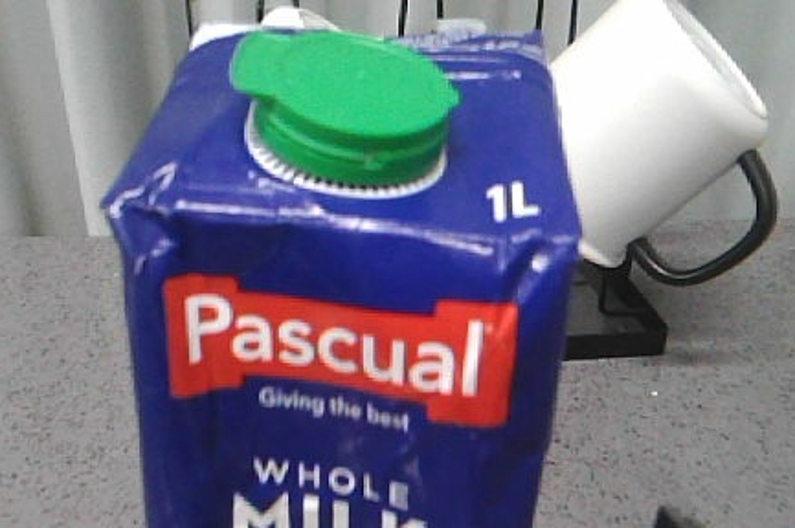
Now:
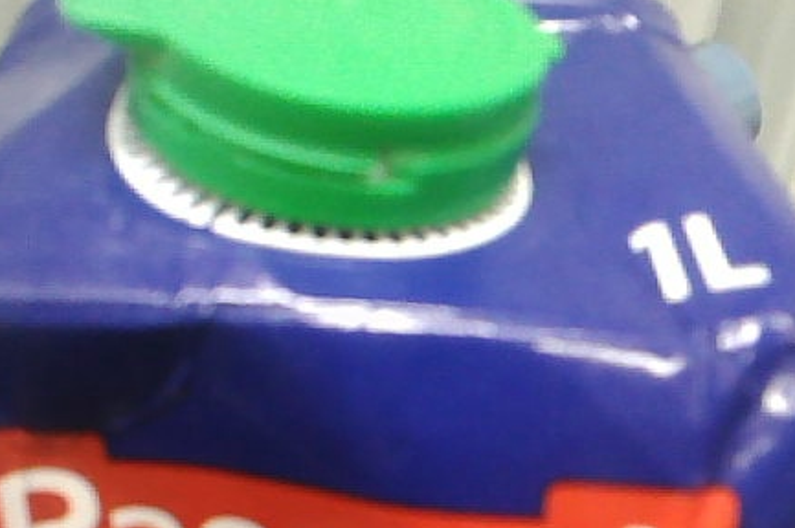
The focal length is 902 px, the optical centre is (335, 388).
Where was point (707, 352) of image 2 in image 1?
moved
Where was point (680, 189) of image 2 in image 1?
moved
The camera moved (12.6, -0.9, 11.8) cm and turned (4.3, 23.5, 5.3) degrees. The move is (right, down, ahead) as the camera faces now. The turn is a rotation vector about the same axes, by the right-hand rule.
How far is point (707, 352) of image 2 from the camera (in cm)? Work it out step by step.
In image 1: it moved, so can't triangulate
Estimated depth ≈ 5.1 cm
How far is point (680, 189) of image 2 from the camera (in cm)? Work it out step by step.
In image 1: it moved, so can't triangulate
Estimated depth ≈ 6.0 cm
